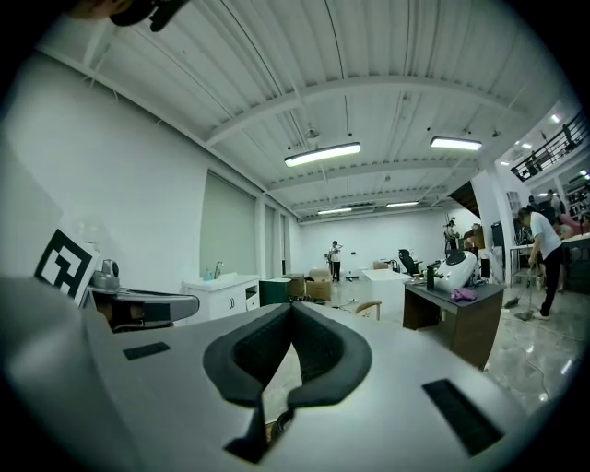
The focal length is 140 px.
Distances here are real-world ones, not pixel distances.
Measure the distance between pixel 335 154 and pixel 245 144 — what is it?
1.45m

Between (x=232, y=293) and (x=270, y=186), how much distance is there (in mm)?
2607

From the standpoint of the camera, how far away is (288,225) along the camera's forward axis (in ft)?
15.22

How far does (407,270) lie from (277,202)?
372.7 cm

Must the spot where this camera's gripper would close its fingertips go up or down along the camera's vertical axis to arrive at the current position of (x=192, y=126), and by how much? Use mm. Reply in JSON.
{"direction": "up", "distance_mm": 1468}

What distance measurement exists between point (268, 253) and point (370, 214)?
11.758 ft

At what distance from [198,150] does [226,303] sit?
7.169 feet

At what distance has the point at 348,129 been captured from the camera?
176.1 centimetres

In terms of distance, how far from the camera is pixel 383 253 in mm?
4292

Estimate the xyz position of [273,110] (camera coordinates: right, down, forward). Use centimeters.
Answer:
(-22.0, -137.6, 126.7)

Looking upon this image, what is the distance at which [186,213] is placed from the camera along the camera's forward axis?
154.0cm

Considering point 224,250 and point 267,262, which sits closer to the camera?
point 224,250

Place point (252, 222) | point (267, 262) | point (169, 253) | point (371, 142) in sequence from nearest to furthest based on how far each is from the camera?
point (169, 253), point (371, 142), point (252, 222), point (267, 262)

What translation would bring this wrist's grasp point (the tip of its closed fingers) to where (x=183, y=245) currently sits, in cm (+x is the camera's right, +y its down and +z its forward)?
(-134.1, 11.3, 136.1)

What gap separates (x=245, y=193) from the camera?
120.75 inches

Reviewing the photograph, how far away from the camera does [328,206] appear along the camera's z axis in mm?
4395

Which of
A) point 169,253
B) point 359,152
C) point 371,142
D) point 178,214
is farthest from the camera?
point 359,152

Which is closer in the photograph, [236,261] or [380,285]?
[380,285]

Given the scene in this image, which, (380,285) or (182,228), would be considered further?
(380,285)

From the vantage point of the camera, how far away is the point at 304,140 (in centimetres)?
203.5

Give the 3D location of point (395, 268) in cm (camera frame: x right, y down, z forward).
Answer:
(232.3, 82.3, 267.9)

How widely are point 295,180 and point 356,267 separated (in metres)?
3.49

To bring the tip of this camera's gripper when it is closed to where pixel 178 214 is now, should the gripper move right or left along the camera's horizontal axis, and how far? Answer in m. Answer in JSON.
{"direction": "left", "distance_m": 1.399}

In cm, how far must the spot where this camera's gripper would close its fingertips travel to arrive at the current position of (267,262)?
369.2

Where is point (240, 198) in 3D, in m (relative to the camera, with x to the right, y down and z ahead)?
(-1.140, -0.728, 2.869)

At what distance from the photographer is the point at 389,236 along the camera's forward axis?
4.27m

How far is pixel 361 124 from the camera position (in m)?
1.65
